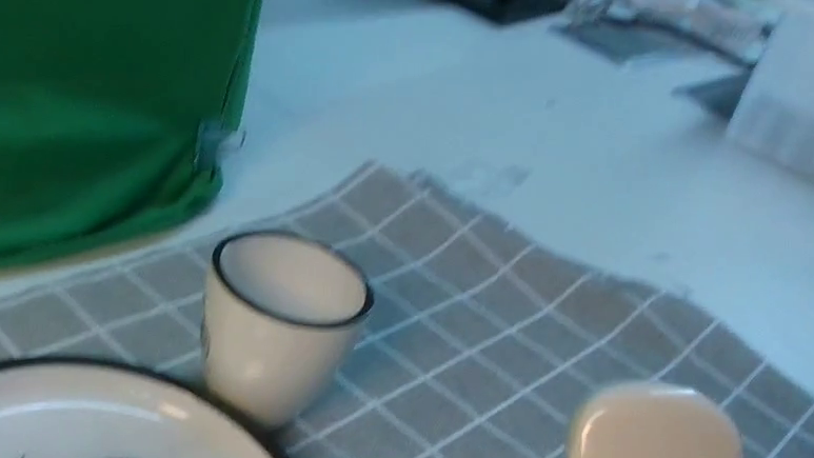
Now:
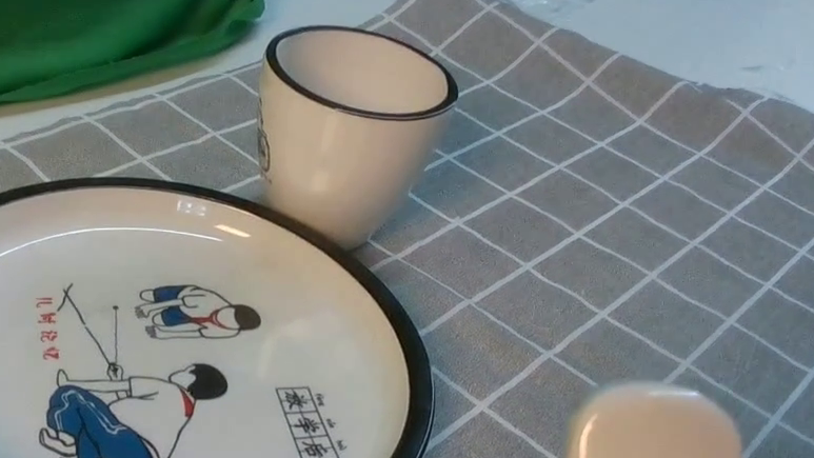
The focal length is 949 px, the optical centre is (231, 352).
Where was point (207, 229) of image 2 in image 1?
[149, 409]
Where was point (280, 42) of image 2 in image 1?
[225, 248]
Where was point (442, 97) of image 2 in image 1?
[360, 306]
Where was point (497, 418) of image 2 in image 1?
out of view
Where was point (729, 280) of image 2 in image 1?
out of view
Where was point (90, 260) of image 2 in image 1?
[41, 435]
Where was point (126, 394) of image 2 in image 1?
out of view
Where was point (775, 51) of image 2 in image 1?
[680, 240]
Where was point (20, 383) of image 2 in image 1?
out of view
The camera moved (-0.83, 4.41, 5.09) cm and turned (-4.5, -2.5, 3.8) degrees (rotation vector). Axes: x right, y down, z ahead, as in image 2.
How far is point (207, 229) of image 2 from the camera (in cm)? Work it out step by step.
Same point in image 1: (149, 409)
Lens distortion: small
Corrected for the turn = (149, 409) rotated by (4.5, 2.5, -3.8) degrees = (192, 338)
Disparity in y = 338 − 229 = 109 px
Pixels from centre = 338 − 352 = -14 px
Depth = (focal length × move down − pixels from centre × move ahead) ÷ disparity = (949 × 4.41 − (-14) × 5.09) ÷ 109 = (4185.09 − (-71.26)) ÷ 109 = 4256.35 ÷ 109 = 39.0 cm
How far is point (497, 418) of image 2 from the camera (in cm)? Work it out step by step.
Same point in image 1: out of view, so can't triangulate
Estimated depth ≈ 35.5 cm
